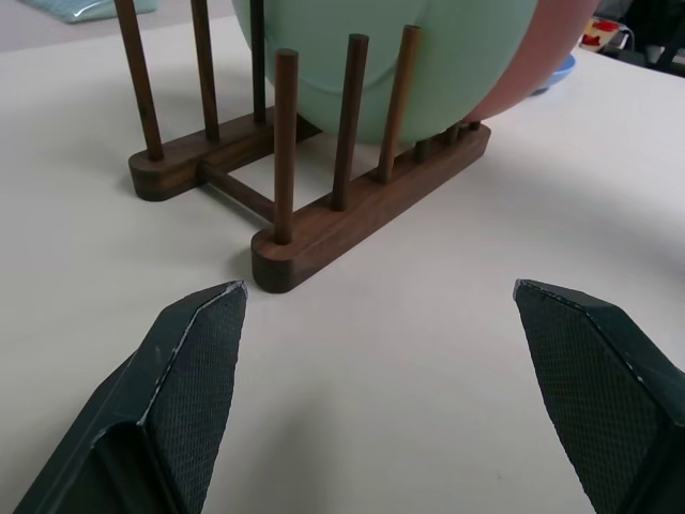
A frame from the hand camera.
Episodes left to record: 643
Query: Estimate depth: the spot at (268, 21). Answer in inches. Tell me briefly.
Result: Somewhere near 9.2 inches.
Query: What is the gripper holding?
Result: The gripper isn't holding anything; its jaws are open and empty.
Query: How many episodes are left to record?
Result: There are 643 episodes left to record.
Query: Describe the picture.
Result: An open gripper with dark textured jaws faces a wooden dish rack on a white table, with a pale green and a pink rounded item standing in the rack.
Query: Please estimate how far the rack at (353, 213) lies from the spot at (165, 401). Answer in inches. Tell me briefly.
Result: approx 6.0 inches
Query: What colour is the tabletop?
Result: White or off-white
